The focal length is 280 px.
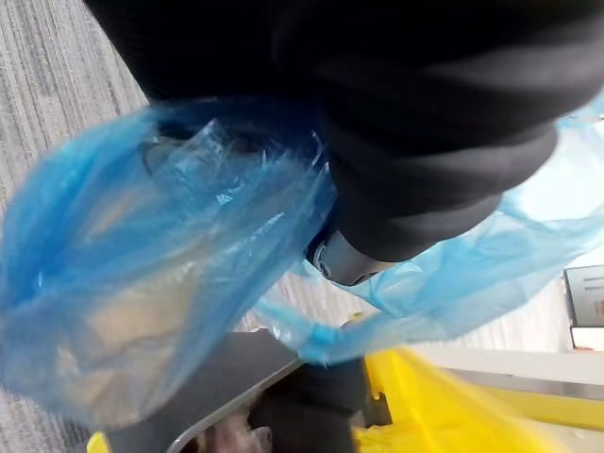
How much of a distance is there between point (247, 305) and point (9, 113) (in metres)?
0.620

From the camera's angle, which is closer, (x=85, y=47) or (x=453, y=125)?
(x=453, y=125)

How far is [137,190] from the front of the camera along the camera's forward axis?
0.095 metres

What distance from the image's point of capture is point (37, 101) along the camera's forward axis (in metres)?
0.479

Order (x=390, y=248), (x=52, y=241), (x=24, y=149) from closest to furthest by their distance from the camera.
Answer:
(x=390, y=248)
(x=52, y=241)
(x=24, y=149)

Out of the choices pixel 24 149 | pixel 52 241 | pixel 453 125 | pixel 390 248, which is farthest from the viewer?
pixel 24 149

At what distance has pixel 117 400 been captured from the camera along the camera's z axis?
127mm

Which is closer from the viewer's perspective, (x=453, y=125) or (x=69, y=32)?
(x=453, y=125)

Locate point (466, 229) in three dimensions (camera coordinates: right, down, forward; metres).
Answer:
(0.039, -0.001, 0.072)

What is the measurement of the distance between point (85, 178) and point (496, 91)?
0.114 m

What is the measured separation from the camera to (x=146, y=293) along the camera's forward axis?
106mm

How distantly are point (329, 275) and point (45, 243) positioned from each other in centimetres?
10.0

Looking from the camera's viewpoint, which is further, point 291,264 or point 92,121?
point 92,121

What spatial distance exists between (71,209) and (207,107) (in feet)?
0.200

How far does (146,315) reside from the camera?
0.109 m

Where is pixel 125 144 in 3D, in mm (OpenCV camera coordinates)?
(-59, -29, 92)

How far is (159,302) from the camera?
0.107 metres

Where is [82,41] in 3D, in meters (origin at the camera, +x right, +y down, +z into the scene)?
(-0.426, -0.363, 0.534)

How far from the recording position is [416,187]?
0.054 m

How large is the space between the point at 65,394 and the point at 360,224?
0.143m

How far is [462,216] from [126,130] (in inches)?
3.91

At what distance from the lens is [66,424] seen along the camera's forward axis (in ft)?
1.481

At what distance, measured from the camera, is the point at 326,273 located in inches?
3.74
